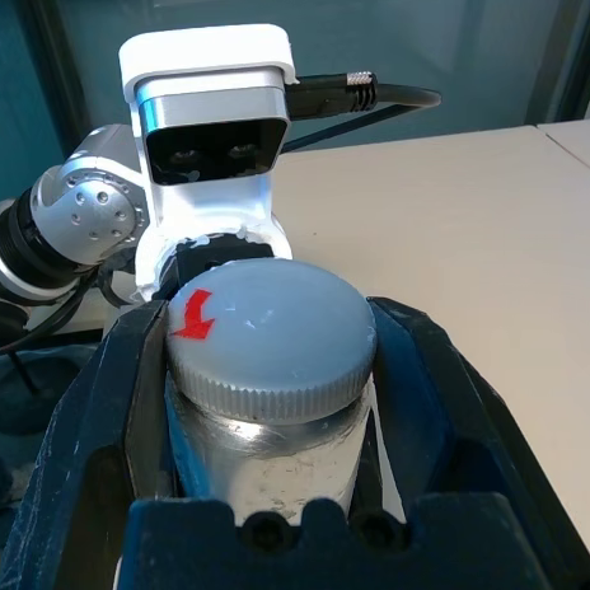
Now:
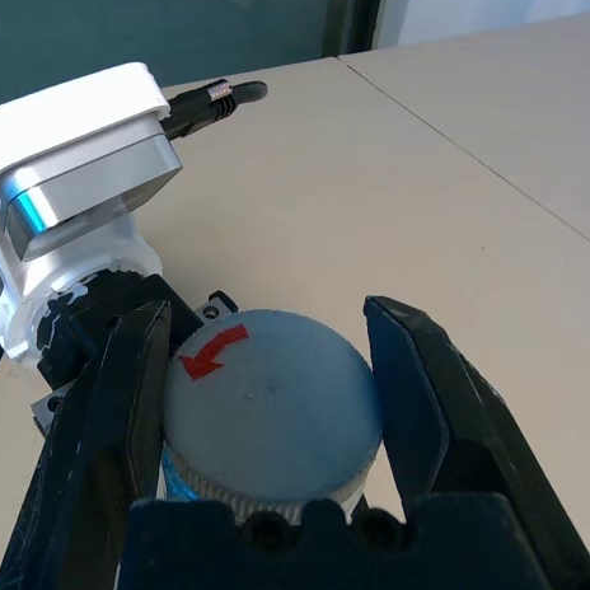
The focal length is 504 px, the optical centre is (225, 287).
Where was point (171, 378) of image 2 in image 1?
on the gripper
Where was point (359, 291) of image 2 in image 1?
[501, 335]
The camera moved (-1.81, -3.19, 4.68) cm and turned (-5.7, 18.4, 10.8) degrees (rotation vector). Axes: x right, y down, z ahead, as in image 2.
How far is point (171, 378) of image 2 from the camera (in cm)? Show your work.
Match in image 1: it moves with the camera, so can't triangulate
Depth ≈ 11.1 cm
